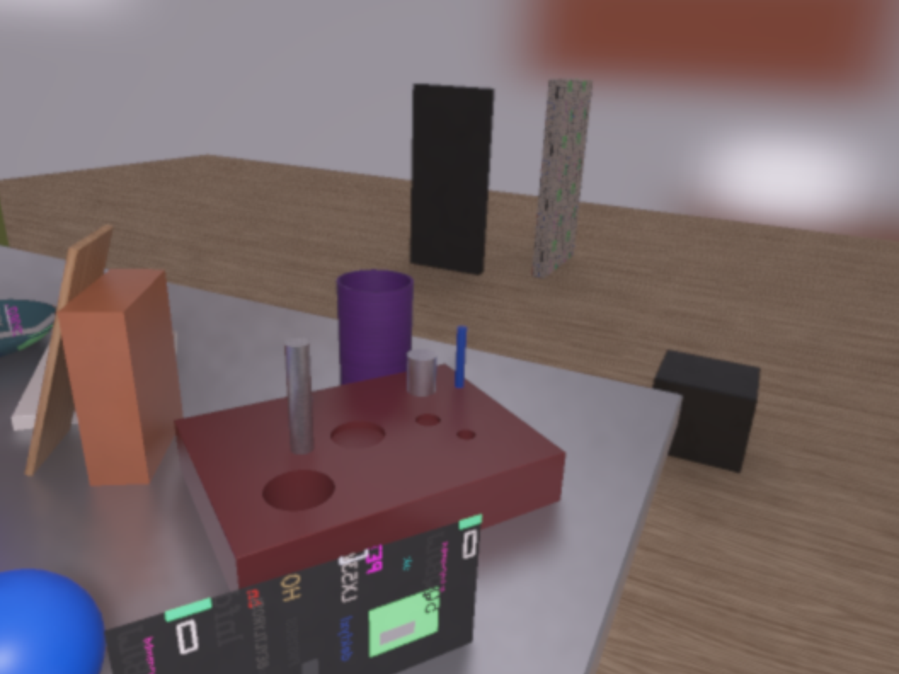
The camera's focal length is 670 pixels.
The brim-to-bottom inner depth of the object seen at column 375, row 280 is 3.5 inches.
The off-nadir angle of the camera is 68°.
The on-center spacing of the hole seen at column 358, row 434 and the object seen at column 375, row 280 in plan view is 5.4 inches.
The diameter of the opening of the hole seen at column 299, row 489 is 1.5 inches.
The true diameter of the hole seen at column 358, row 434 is 1.4 inches.
